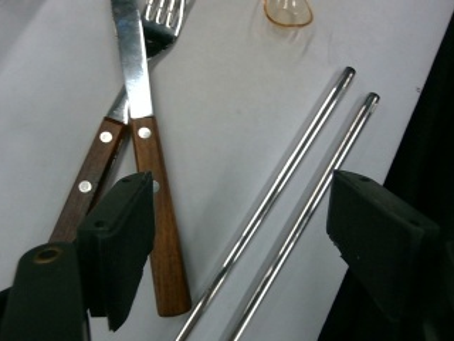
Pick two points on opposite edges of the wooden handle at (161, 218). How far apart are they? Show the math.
Physical span ≈ 9.6 cm
Endpoints: (147, 119), (175, 314)
Span in pixels = √((175 - 147)² + (314 - 119)²) = 197 px
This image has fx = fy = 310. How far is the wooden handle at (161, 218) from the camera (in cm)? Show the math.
Depth = focal length × physical span / span in pixels = 310 × 9.6 / 197 = 15.1 cm
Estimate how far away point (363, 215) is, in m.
0.082
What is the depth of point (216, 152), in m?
0.167
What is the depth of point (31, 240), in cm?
15.3
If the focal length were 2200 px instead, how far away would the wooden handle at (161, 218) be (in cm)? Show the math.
Depth = focal length × physical span / span in pixels = 2200 × 9.6 / 197 = 107.2 cm
